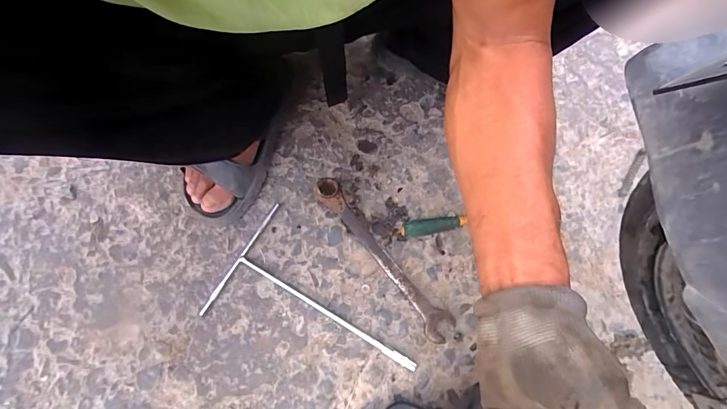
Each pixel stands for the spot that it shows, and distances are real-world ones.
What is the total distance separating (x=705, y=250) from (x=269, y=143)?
0.515m

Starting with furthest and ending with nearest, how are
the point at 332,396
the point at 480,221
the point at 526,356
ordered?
the point at 332,396 → the point at 480,221 → the point at 526,356

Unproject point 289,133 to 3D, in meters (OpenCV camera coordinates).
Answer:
(-0.118, -0.114, 0.614)

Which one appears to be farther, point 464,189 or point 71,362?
point 71,362

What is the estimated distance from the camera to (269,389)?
49.7cm

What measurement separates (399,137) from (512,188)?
0.340 m

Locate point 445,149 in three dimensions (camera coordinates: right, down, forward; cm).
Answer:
(12.9, -8.6, 60.4)

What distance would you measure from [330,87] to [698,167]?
40.9 cm

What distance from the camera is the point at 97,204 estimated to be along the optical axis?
58.2 cm

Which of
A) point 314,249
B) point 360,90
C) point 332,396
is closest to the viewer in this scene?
point 332,396

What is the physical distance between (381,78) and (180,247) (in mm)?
411

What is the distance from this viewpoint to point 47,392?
1.645 feet

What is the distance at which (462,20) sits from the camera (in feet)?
1.107

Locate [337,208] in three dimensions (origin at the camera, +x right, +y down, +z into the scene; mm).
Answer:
(-37, 5, 543)

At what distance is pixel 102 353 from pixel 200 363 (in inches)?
5.33

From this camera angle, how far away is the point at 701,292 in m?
0.224

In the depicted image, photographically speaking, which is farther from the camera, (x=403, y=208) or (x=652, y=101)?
(x=403, y=208)

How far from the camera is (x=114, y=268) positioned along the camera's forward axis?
547 millimetres

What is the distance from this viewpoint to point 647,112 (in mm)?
250

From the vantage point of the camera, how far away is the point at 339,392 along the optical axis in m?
0.501

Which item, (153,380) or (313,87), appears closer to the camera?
(153,380)

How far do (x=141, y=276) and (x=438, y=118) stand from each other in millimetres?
502

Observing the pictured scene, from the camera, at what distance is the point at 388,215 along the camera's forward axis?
22.52 inches
